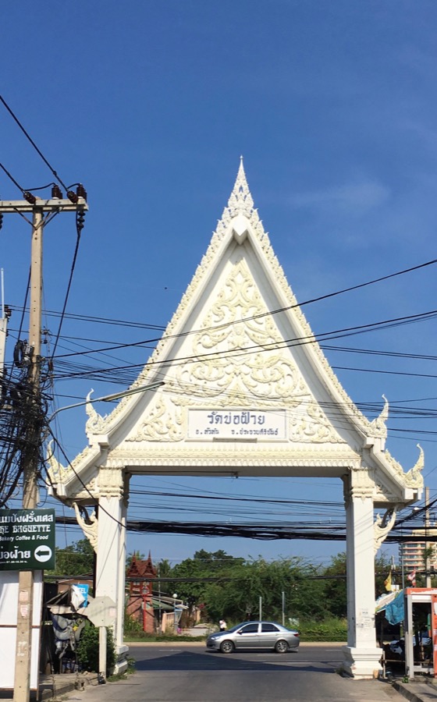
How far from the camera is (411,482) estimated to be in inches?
762

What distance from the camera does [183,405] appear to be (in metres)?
19.5

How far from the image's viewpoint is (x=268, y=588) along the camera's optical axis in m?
52.9

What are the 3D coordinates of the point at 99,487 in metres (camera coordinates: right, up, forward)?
(-2.80, -3.21, 19.42)

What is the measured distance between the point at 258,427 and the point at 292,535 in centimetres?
560

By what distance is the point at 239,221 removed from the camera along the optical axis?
20172mm

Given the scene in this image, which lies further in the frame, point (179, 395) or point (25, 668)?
point (179, 395)

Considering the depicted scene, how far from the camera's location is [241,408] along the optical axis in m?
19.4

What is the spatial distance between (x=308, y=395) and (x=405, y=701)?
23.9ft

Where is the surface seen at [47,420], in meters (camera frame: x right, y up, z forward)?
(-2.92, -1.20, 14.11)

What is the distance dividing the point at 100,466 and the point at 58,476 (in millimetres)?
1001

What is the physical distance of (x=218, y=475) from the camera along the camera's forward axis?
2053 cm

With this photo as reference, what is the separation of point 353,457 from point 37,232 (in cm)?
916

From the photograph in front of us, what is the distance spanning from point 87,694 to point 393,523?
8.22 m

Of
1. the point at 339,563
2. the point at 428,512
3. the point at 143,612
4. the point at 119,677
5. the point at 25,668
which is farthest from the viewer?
the point at 339,563

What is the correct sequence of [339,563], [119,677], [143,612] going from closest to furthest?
[119,677] < [143,612] < [339,563]

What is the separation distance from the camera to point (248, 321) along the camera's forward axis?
19891 mm

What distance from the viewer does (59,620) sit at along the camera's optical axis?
62.2 feet

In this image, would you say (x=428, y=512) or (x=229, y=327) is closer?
(x=229, y=327)

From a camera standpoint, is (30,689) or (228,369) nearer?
(30,689)

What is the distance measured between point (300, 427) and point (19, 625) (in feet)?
27.8

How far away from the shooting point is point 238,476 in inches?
806

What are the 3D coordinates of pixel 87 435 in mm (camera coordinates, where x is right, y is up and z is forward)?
(-3049, -1975, 19234)
